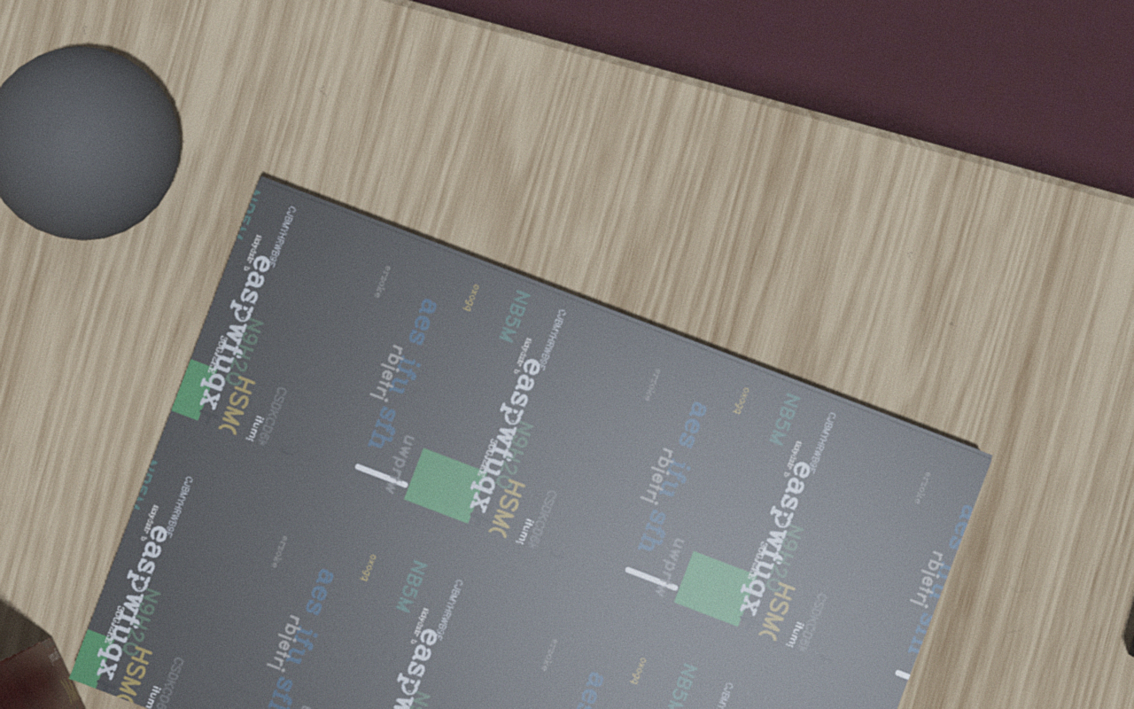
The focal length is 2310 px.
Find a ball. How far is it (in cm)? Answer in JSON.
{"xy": [85, 144], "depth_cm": 49.0}
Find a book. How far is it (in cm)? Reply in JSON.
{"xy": [507, 502], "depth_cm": 51.6}
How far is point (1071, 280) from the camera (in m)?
0.53
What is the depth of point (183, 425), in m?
0.52
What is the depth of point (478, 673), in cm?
51.6
